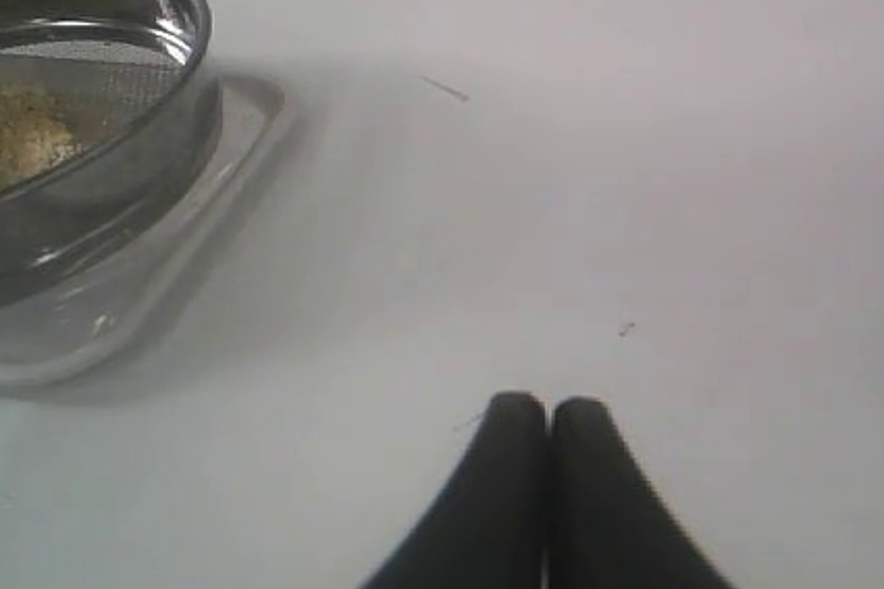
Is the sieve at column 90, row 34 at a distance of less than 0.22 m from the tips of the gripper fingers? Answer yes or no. No
